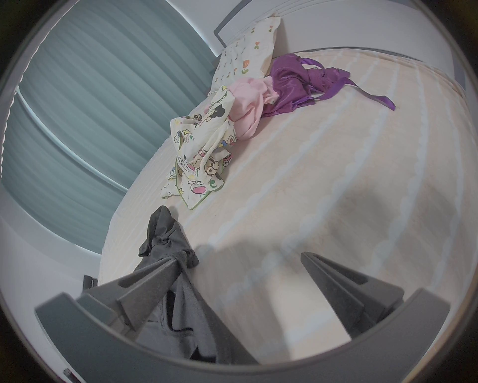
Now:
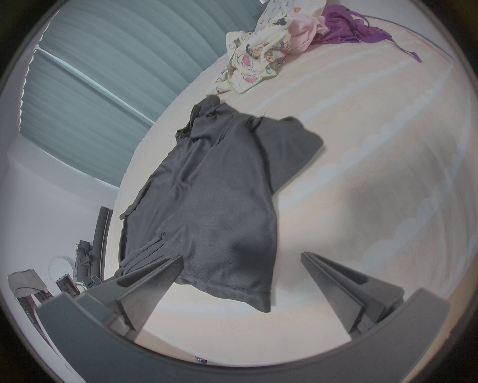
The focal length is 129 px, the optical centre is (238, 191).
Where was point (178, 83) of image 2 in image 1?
[146, 148]
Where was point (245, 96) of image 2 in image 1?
[195, 217]
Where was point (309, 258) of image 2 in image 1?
on the gripper
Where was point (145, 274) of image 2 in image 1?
on the gripper
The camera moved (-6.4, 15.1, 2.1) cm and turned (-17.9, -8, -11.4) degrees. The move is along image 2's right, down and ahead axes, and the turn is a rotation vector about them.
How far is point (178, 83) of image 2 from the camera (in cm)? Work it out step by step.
Match in image 1: (146, 148)
Lens distortion: too large to triangulate
Depth ≈ 105.1 cm
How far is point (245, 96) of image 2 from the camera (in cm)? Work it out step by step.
Match in image 1: (195, 217)
Lens distortion: too large to triangulate
Depth ≈ 22.5 cm
